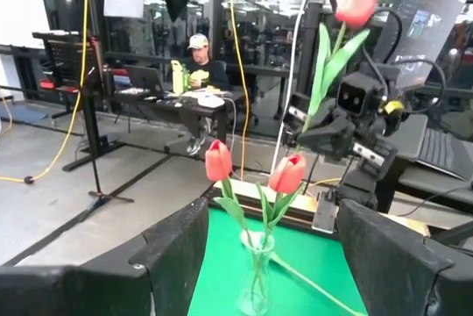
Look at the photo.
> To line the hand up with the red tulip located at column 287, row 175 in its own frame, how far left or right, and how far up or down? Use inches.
right by 1.1; down by 2.2
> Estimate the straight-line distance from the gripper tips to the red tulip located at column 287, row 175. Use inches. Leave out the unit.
7.1
